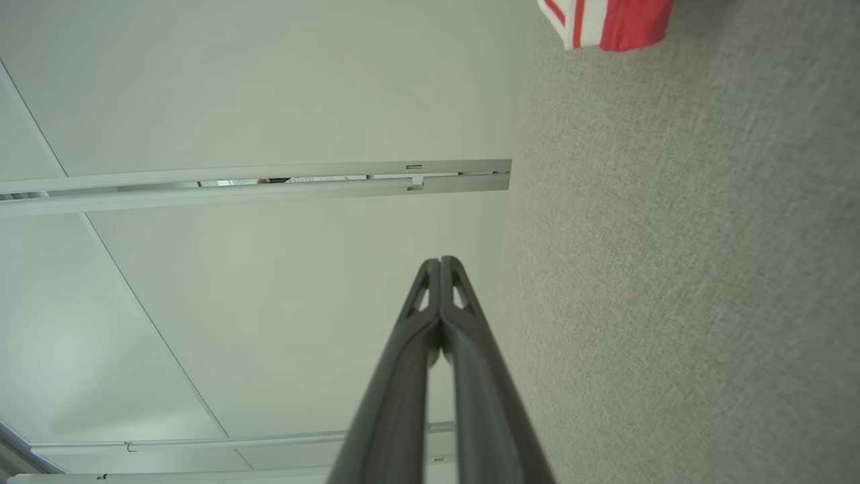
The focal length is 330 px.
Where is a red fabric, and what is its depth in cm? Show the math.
Location: (637, 17)
Edge pixels: (604, 25), (666, 25)
Span in pixels = 666 - 604 = 62 px
True span ≈ 2.2 cm
Depth = focal length * true span / span in pixels = 330 * 2.2 / 62 = 11.7 cm
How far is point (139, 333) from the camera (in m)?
0.905
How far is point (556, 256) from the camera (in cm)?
27.6
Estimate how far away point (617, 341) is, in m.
0.201
